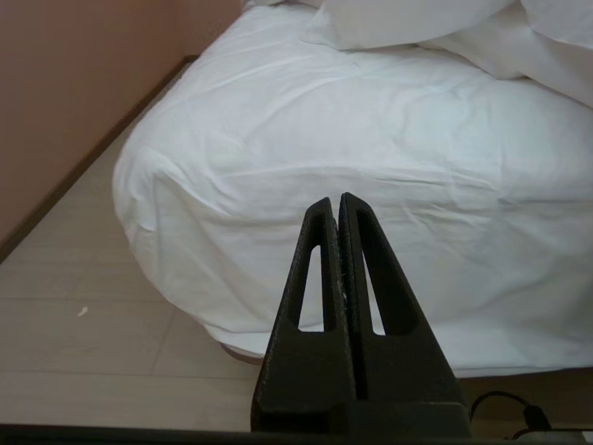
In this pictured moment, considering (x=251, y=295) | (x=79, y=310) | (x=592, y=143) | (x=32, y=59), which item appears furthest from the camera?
(x=32, y=59)

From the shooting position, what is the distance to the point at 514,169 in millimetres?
366

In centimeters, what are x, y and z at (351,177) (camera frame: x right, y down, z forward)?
(5.3, -4.3, 38.7)

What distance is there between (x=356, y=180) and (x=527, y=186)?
15.5 cm

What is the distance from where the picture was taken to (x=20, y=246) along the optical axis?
1179mm

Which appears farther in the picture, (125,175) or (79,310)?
(79,310)

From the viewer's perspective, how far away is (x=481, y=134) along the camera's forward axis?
387 millimetres

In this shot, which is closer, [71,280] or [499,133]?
[499,133]

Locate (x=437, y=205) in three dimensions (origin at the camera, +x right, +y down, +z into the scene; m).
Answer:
(0.136, -0.016, 0.385)

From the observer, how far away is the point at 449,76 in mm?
482

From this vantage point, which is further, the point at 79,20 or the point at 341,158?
the point at 79,20

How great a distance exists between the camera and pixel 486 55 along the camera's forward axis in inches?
19.10

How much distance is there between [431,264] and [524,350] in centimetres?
16.1

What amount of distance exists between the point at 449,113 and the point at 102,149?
1.535m

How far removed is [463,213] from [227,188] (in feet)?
0.769

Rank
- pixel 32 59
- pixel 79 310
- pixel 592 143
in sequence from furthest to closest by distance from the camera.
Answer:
pixel 32 59 > pixel 79 310 > pixel 592 143

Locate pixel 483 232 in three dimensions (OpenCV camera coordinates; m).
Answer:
(0.184, 0.010, 0.392)

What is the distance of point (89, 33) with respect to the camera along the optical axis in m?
1.544

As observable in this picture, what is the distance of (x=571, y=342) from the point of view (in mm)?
446

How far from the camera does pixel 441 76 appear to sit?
48.3cm

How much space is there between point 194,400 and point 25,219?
847mm

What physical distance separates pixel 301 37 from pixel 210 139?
321 millimetres

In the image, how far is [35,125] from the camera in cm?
126.6
